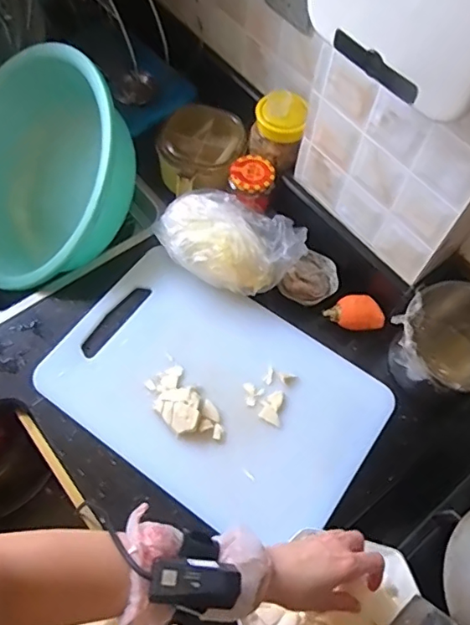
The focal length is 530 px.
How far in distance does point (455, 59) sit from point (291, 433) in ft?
1.557

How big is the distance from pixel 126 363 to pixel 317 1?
494 millimetres

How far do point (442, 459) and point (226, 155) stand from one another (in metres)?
0.556

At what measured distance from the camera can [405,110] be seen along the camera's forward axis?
582 mm

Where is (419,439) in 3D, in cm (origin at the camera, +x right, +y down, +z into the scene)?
(25.7, 17.8, 73.6)

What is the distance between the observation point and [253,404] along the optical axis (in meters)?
0.724

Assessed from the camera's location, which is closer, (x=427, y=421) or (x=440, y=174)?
(x=440, y=174)

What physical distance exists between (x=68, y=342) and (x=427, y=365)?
491mm

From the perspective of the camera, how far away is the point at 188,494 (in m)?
0.682

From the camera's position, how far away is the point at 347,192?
72.2 cm

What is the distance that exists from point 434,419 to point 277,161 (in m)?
0.442

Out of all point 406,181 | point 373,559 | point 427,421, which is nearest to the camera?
point 373,559

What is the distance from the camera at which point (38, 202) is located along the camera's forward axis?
36.83 inches

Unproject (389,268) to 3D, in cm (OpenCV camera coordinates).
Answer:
(21.5, -6.1, 73.9)

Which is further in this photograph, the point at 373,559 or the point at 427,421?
the point at 427,421

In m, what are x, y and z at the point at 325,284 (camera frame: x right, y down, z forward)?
(0.136, -0.041, 0.796)

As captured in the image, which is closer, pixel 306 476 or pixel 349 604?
pixel 349 604

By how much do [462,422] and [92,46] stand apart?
0.874m

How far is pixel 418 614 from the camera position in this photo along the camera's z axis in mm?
520

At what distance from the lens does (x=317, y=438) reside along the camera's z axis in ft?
2.312

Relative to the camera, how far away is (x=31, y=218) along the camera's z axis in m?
0.941

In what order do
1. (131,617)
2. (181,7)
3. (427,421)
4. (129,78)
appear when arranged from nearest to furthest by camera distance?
(131,617), (427,421), (181,7), (129,78)

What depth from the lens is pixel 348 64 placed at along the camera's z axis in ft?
1.981
